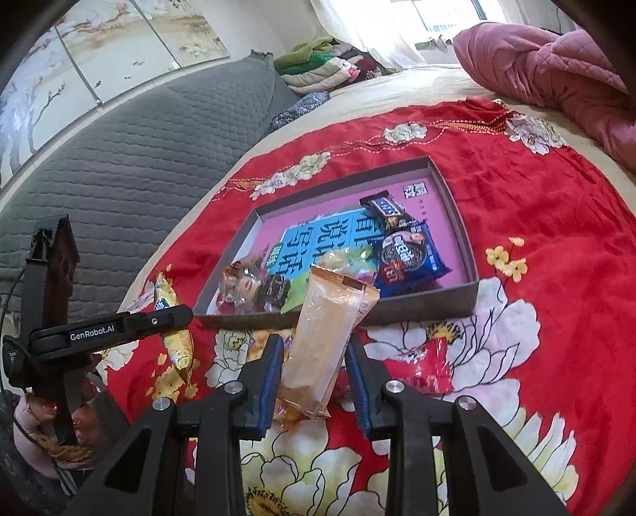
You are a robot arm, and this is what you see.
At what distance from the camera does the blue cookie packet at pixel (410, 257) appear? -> Somewhere near 7.3 inches.
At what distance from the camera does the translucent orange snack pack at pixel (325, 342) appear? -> Somewhere near 4.3 inches.
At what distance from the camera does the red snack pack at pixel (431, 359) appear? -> Somewhere near 5.6 inches.
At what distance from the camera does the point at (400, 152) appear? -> Somewhere near 14.2 inches.
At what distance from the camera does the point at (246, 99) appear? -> Somewhere near 41.7 inches.
